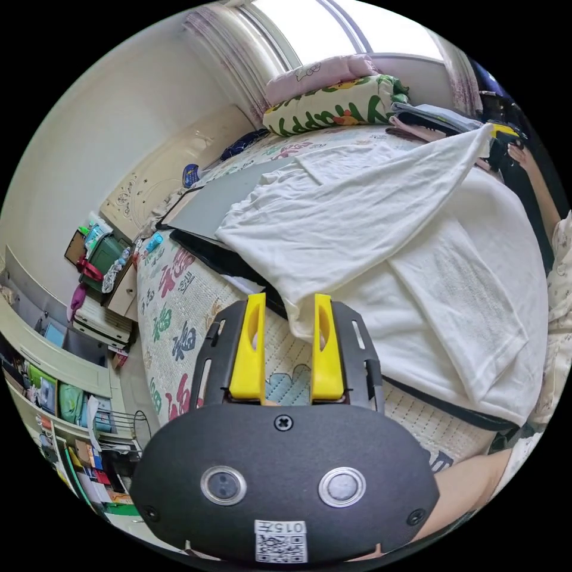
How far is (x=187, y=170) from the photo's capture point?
7.848ft

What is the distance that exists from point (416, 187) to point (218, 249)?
829 millimetres

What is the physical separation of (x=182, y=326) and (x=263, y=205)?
0.615m

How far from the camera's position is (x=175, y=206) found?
79.72 inches

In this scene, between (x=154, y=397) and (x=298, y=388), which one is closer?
(x=298, y=388)

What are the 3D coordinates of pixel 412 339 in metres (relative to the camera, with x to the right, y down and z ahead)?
(0.249, 0.095, 0.272)

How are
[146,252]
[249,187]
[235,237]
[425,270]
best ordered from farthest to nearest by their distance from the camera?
[146,252] → [249,187] → [235,237] → [425,270]

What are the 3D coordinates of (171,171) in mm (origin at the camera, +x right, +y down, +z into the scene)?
(-2216, -2287, 2221)

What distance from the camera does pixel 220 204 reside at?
1.040m

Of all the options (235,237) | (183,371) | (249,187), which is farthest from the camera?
(249,187)

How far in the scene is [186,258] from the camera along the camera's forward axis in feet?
2.880

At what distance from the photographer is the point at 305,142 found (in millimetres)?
1146

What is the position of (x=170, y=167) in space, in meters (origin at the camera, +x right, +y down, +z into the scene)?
(-2.227, -2.356, 2.183)

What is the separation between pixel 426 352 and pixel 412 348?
34 millimetres

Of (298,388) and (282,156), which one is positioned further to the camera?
(282,156)

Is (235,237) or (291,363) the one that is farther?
(235,237)

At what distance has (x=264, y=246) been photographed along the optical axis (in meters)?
0.530

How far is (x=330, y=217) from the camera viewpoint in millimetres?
487

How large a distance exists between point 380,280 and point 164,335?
0.851 metres

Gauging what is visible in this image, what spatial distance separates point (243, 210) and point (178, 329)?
603 millimetres

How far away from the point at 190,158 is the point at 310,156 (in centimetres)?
322.3

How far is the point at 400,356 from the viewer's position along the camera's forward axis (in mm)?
270

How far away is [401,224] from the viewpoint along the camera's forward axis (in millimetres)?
376
